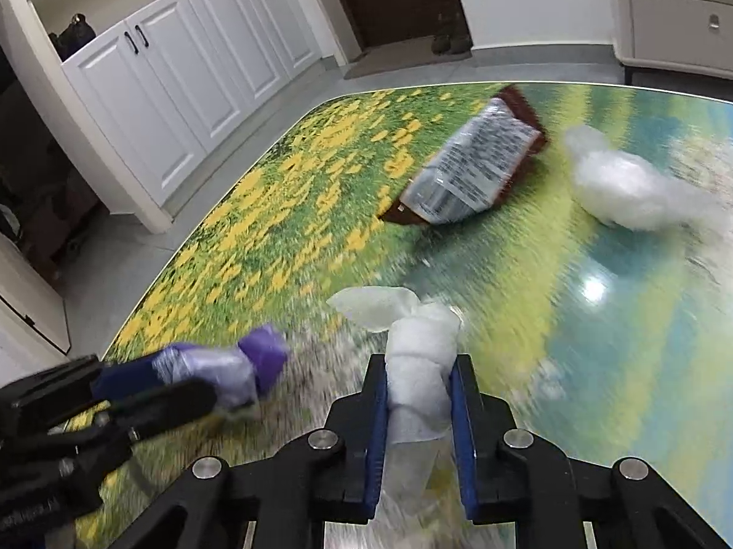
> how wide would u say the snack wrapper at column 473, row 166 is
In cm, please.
4.2
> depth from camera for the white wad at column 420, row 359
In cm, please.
11.1
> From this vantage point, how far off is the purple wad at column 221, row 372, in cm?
13.3
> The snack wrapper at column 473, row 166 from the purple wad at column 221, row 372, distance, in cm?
15.2
